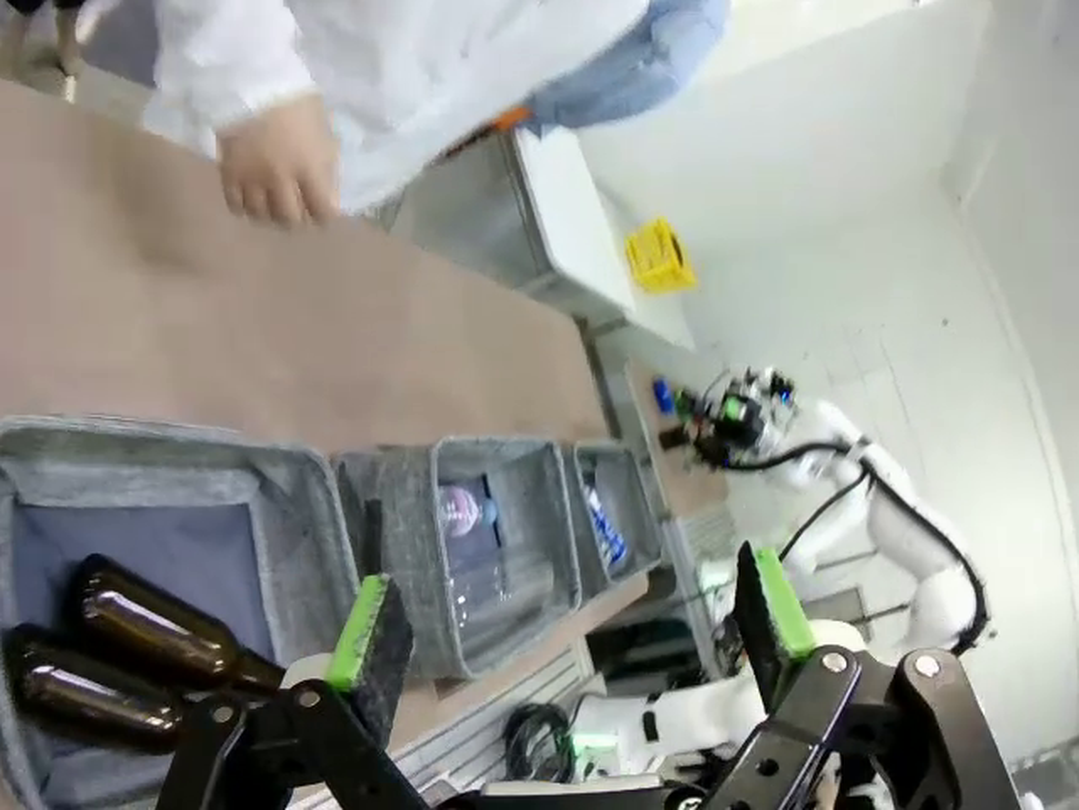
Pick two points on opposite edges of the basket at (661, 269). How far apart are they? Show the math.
True size ≈ 27.8 cm
Edges: (641, 229), (672, 291)
Apparent size = √((672 - 641)² + (291 - 229)²) = 69 px
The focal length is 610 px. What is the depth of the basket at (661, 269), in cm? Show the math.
Depth = focal length · true size / apparent size = 610 · 27.8 / 69 = 245.8 cm
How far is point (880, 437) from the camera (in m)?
3.136
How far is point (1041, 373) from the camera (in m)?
2.493
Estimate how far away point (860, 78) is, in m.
1.901
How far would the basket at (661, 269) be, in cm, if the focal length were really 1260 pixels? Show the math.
Depth = focal length · true size / apparent size = 1260 · 27.8 / 69 = 507.7 cm
